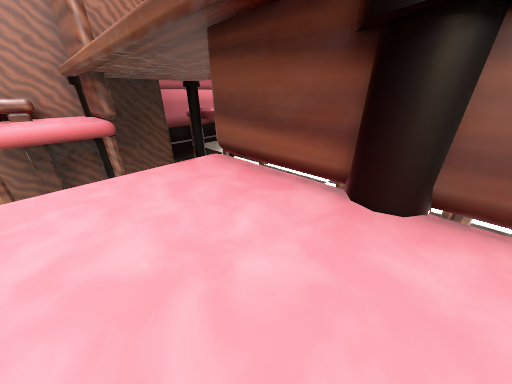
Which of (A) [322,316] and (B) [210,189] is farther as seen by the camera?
(B) [210,189]

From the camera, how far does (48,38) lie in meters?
0.802

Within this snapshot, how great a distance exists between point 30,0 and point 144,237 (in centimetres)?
122.6

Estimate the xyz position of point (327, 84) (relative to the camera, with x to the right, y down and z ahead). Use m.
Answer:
(0.063, -0.095, 0.177)

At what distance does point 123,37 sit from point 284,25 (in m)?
0.297

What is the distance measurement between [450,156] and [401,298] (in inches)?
4.24

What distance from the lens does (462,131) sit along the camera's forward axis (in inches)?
5.13

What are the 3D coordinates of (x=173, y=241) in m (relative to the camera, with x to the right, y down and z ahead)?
(-0.055, 0.033, 0.134)

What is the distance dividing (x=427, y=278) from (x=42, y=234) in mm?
245

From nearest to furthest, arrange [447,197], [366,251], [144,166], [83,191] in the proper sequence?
[366,251], [447,197], [83,191], [144,166]

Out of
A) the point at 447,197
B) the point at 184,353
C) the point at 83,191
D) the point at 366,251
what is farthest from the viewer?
the point at 83,191

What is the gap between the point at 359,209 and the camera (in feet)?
0.556

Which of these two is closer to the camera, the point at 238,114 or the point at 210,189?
the point at 210,189

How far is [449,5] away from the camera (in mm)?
106

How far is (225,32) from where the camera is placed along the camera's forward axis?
23.6 cm

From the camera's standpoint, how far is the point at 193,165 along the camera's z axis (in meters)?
0.278

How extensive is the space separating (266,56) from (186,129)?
9.893 ft

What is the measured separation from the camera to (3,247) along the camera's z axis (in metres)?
0.130

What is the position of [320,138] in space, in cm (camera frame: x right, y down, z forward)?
(6.4, -5.3, 19.8)

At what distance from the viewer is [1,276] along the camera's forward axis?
0.358ft

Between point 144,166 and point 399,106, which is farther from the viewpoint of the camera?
point 144,166

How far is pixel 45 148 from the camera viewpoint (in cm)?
82.7

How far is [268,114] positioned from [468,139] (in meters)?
0.169
